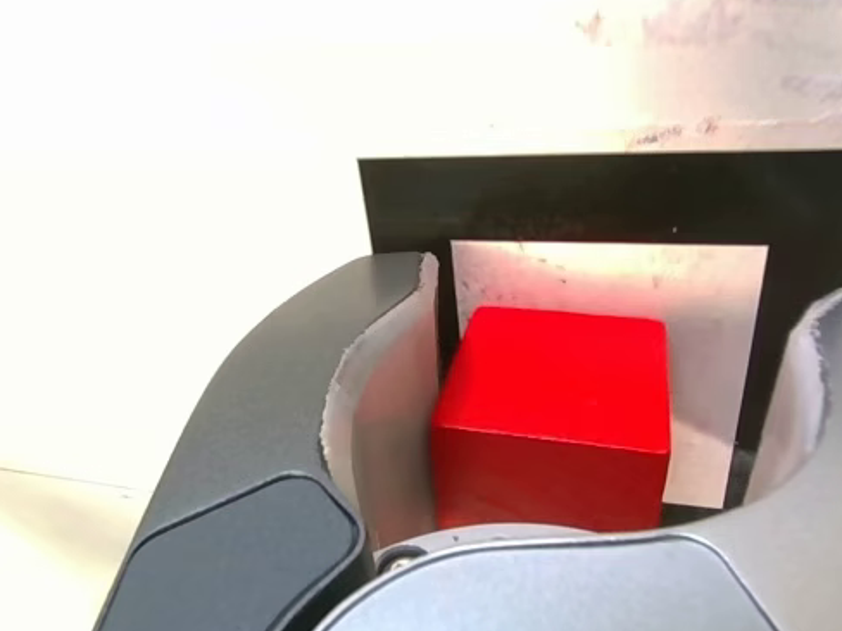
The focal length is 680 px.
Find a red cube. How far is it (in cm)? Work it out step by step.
Location: (552, 412)
Edge pixels: (434, 416), (668, 421)
Apparent span = √((668 - 434)² + (421 - 416)²) = 234 px
True span ≈ 4.0 cm
Distance from the camera = focal length × true span / apparent span = 680 × 4.0 / 234 = 11.6 cm
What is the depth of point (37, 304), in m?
0.19
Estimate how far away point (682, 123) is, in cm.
11.8
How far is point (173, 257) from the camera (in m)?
0.17
